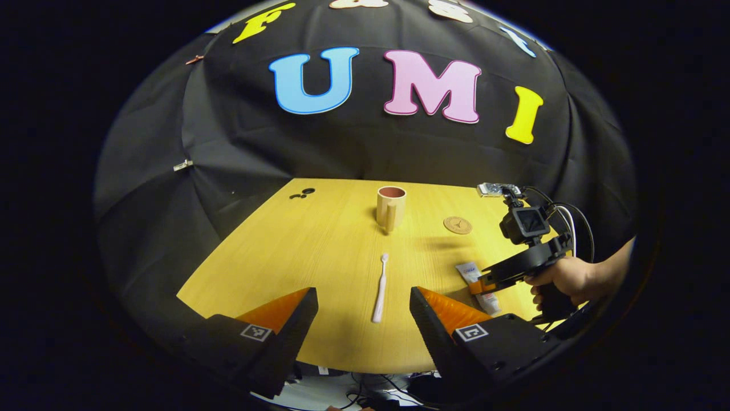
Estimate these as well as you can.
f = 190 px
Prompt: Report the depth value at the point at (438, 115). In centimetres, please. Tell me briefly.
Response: Depth: 51.9 cm.

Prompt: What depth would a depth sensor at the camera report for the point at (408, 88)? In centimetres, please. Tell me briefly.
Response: That's 46.4 cm.

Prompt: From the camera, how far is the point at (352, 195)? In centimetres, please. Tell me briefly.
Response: I'd say 66.2 cm.

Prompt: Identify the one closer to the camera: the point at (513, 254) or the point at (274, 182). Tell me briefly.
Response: The point at (513, 254) is nearer the lens.

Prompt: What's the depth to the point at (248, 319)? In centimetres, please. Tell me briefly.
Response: 8.1 cm or so.

